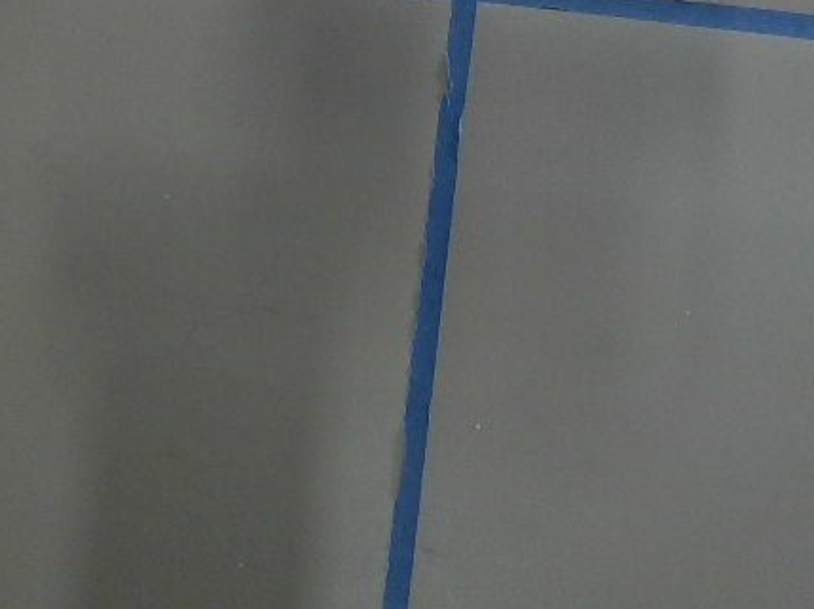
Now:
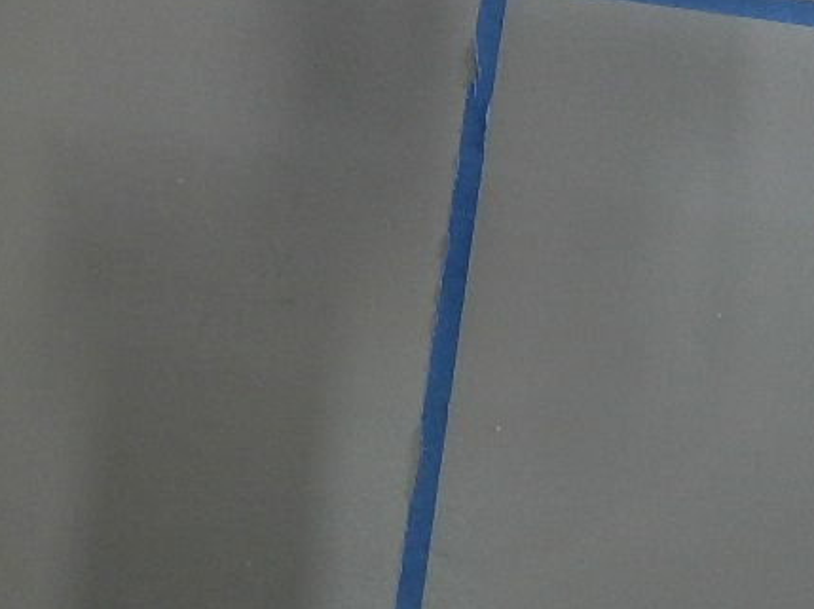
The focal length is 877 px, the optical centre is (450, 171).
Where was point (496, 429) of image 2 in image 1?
[476, 428]
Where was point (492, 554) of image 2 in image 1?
[475, 550]
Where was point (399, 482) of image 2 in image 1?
[384, 482]
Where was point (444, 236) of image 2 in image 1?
[422, 243]
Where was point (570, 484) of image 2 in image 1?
[549, 479]
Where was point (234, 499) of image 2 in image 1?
[225, 503]
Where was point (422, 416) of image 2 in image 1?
[404, 417]
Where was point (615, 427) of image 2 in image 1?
[591, 423]
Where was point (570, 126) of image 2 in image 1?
[539, 135]
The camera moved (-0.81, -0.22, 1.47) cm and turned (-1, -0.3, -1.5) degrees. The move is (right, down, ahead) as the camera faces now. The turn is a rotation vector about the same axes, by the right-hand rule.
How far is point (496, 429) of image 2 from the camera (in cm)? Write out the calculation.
Match in image 1: (476, 428)
Lens distortion: small
With the camera's turn undone = (476, 428) rotated by (1, 0.3, 1.5) degrees = (474, 412)
Shift in x = 474 - 496 = -22 px
Pixels from centre = 474 - 450 = 24 px
Depth = (focal length · move right - pixels from centre · move ahead) / shift = (877 · (-0.81) - 24 · 1.47) / (-22) = (-710.37 - 35.28) / (-22) = -745.65 / (-22) = 33.9 cm
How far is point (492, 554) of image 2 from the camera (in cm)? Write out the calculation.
Match in image 1: (475, 550)
Lens distortion: small
With the camera's turn undone = (475, 550) rotated by (1, 0.3, 1.5) degrees = (470, 533)
Shift in x = 470 - 492 = -22 px
Pixels from centre = 470 - 450 = 20 px
Depth = (focal length · move right - pixels from centre · move ahead) / shift = (877 · (-0.81) - 20 · 1.47) / (-22) = (-710.37 - 29.4) / (-22) = -739.77 / (-22) = 33.6 cm
